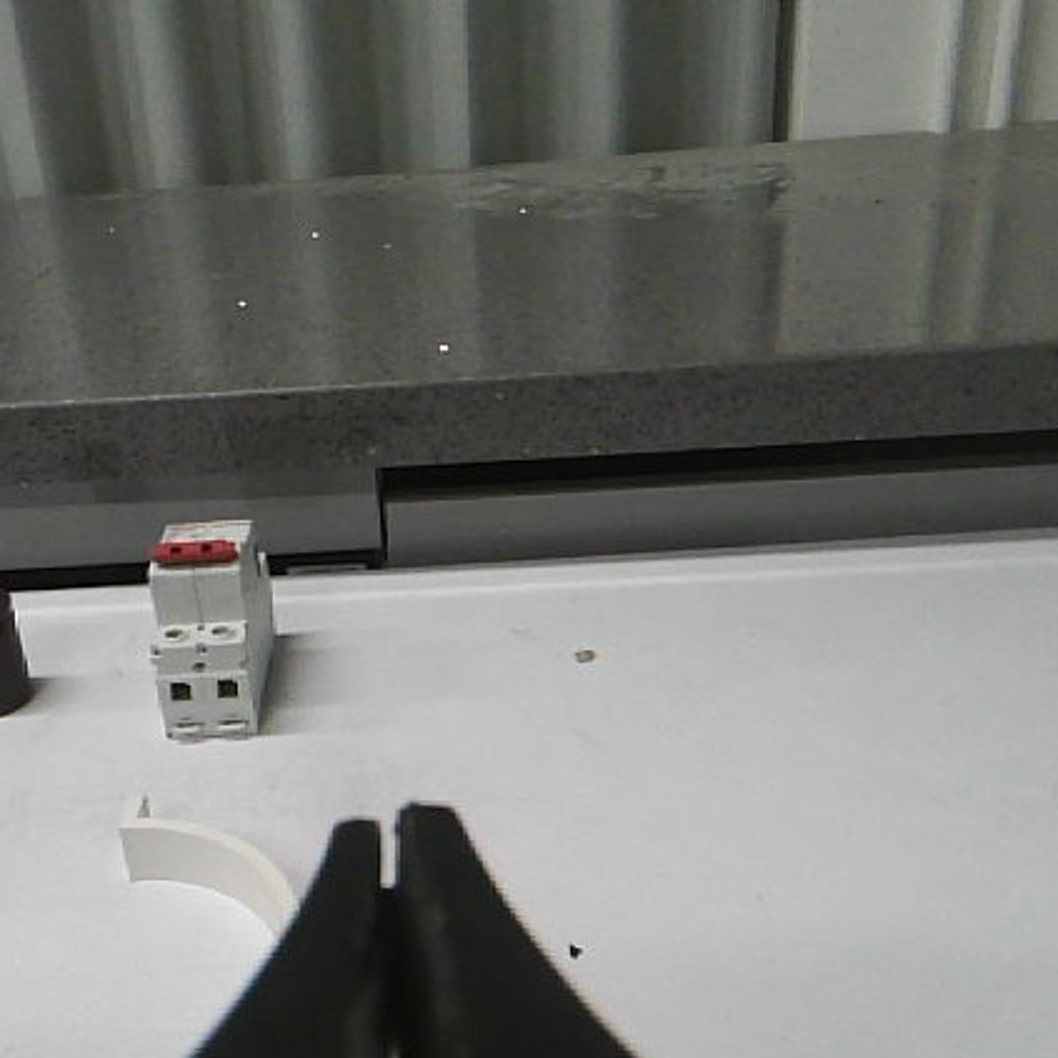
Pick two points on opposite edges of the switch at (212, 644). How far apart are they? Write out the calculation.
True span ≈ 8.4 cm
Edge pixels: (208, 521), (215, 736)
Apparent span = √((215 − 208)² + (736 − 521)²) = 215 px
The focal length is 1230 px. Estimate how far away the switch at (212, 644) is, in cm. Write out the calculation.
Distance = focal length × true span ÷ apparent span = 1230 × 8.4 ÷ 215 = 48.1 cm
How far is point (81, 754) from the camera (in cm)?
47.5
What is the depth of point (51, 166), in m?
1.03
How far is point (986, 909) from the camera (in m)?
0.36
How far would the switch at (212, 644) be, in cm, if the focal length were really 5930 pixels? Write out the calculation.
Distance = focal length × true span ÷ apparent span = 5930 × 8.4 ÷ 215 = 231.7 cm
